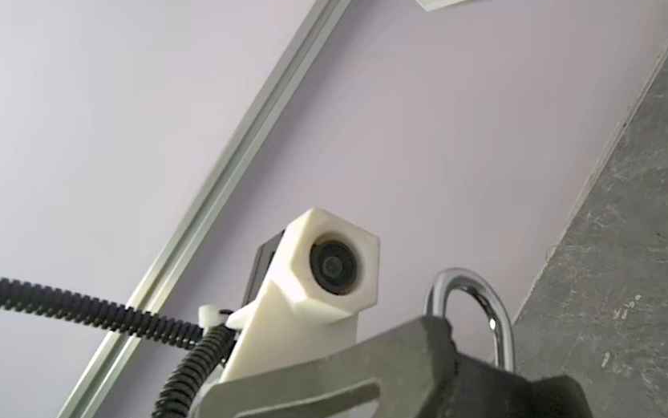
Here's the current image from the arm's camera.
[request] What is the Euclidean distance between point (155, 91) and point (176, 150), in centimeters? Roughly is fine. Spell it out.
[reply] Six centimetres
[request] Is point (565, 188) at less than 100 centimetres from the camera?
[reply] Yes
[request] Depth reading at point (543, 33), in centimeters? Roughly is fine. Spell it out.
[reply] Sixty-seven centimetres
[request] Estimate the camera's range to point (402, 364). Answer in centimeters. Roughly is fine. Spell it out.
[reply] Ten centimetres
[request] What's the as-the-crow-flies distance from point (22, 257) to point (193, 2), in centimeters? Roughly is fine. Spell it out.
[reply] Twenty-nine centimetres
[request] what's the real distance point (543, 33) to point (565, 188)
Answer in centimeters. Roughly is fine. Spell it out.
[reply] Nineteen centimetres
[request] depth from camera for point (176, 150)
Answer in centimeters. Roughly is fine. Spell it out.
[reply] Sixty-two centimetres
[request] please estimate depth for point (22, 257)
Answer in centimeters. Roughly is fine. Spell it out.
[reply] Sixty-one centimetres
